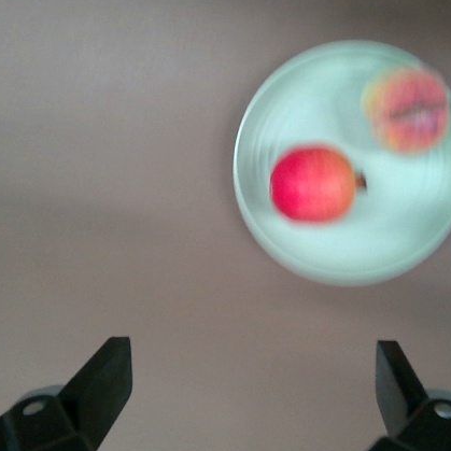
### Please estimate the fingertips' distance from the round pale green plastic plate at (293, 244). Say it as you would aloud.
Twenty-six centimetres.

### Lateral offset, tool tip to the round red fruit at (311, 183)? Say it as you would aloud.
Right by four centimetres.

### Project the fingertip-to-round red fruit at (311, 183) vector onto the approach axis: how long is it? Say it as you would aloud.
Twenty-one centimetres.

